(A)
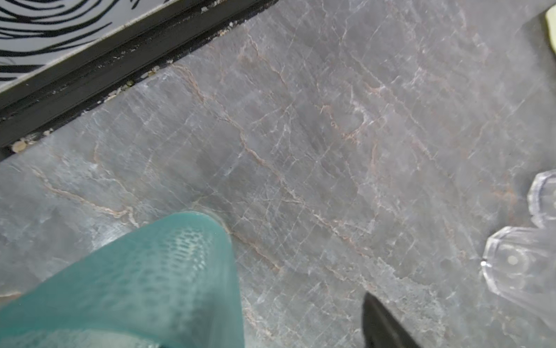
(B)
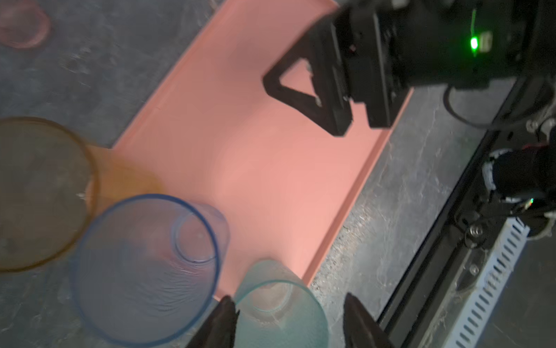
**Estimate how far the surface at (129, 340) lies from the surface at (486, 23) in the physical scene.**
In the real scene, the surface at (486, 23) and the surface at (129, 340) are separated by 243 mm, point to point.

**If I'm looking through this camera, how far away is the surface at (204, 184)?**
By my estimate, the surface at (204, 184) is 291 mm from the camera.

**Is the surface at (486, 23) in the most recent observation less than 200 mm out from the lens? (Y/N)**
Y

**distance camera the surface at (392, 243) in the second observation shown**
In camera coordinates, the surface at (392, 243) in the second observation shown has a depth of 306 mm.

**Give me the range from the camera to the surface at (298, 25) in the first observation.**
Looking through the camera, the surface at (298, 25) in the first observation is about 191 mm away.

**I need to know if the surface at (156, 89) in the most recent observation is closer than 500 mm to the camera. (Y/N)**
Y

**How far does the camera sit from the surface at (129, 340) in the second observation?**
Measured from the camera, the surface at (129, 340) in the second observation is 142 mm away.

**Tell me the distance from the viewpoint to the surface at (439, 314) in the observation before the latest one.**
The z-distance from the camera to the surface at (439, 314) in the observation before the latest one is 209 mm.

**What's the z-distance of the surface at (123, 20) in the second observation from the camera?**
The surface at (123, 20) in the second observation lies at roughly 304 mm from the camera.

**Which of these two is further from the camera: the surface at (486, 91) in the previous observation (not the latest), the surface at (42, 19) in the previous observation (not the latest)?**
When the surface at (486, 91) in the previous observation (not the latest) and the surface at (42, 19) in the previous observation (not the latest) are compared by camera distance, the farther is the surface at (486, 91) in the previous observation (not the latest).

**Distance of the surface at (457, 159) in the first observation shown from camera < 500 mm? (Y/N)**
Y

